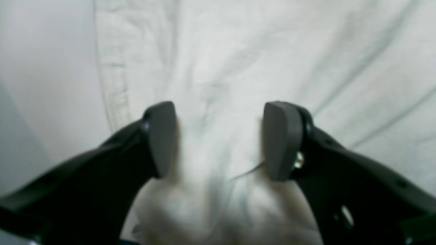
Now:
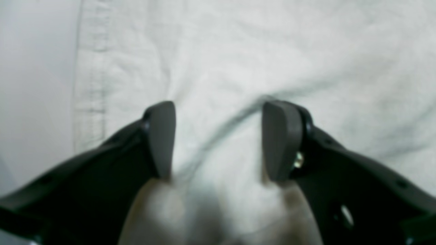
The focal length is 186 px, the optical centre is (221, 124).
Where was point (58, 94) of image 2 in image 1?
[87, 81]
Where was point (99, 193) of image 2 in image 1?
on the gripper
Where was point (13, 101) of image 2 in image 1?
[52, 88]
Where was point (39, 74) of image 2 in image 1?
[72, 65]
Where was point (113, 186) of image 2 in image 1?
on the gripper
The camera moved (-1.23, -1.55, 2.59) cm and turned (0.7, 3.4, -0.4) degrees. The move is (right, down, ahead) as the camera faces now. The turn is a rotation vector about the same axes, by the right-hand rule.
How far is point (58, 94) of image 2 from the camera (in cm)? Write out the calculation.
In image 1: (87, 81)
Lens distortion: small
Without the rotation = (87, 81) rotated by (-0.7, -3.4, 0.4) degrees = (70, 80)
Parallax in y = 80 − 94 = -14 px
Pixels from centre = 80 − 124 = -44 px
Depth = (focal length × move down − pixels from centre × move ahead) ÷ parallax = (186 × (-1.55) − (-44) × 2.59) ÷ (-14) = (-288.3 − (-113.96)) ÷ (-14) = -174.34 ÷ (-14) = 12.5 cm
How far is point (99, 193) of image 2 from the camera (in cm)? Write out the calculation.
In image 1: it moves with the camera, so can't triangulate
Estimated depth ≈ 6.4 cm
